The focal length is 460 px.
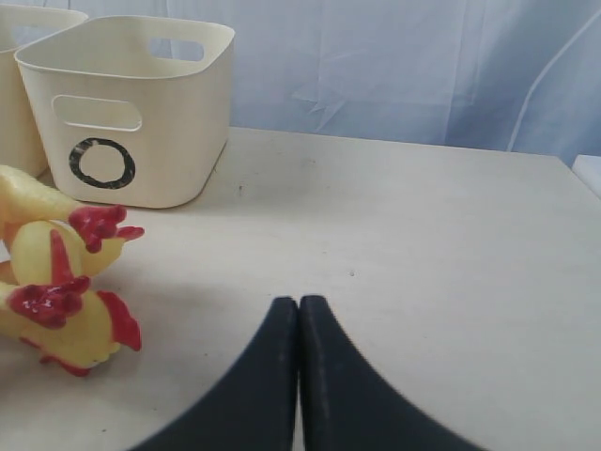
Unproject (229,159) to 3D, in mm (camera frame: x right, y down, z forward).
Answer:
(-90, -61, 602)

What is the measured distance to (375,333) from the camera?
0.368 m

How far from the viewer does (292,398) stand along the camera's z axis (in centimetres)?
8.2

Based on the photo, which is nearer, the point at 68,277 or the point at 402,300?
the point at 68,277

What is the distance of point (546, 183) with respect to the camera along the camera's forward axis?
1.990ft

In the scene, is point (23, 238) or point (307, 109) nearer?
point (23, 238)

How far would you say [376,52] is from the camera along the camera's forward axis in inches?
28.85

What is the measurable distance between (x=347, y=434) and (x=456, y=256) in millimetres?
429

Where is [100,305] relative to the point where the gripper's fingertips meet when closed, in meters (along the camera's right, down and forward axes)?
(-0.127, 0.033, 0.181)

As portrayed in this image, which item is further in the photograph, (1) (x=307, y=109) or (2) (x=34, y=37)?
(1) (x=307, y=109)

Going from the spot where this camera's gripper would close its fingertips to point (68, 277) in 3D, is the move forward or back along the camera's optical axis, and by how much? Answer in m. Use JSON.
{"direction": "forward", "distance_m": 0.153}

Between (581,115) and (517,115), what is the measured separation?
0.321 ft

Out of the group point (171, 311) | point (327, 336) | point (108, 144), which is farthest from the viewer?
point (108, 144)

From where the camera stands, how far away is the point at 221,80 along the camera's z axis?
510 mm

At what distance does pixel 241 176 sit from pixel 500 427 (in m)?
0.375

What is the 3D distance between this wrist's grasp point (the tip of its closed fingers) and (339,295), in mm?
287

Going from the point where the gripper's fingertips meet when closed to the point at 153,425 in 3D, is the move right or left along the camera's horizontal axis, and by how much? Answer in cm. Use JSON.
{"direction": "left", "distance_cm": 9.0}

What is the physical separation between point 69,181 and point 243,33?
1.316 feet

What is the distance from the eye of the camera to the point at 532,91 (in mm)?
745

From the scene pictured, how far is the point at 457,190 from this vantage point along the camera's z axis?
57.5 cm

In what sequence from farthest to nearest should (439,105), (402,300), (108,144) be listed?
1. (439,105)
2. (108,144)
3. (402,300)

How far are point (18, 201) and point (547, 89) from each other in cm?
74.7

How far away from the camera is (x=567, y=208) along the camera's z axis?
0.557m

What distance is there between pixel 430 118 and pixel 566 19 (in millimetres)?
234

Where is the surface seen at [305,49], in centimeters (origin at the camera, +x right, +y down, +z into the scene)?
(1.1, -25.1, 74.4)

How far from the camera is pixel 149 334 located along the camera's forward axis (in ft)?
1.151

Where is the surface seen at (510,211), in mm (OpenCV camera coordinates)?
(245, 7, 541)
